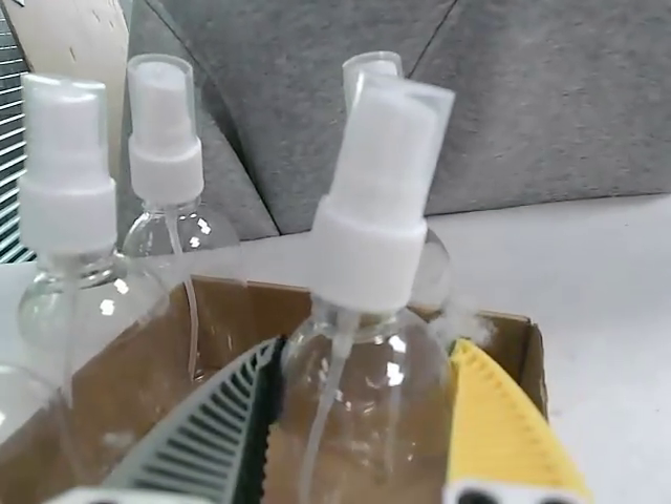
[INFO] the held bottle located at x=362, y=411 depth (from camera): 104 millimeters.
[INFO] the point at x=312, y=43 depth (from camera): 318 millimeters.
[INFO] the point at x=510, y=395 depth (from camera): 101 millimeters.
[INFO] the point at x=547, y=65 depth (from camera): 316 millimeters.
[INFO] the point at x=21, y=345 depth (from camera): 261 millimeters.
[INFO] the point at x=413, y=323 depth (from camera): 110 millimeters.
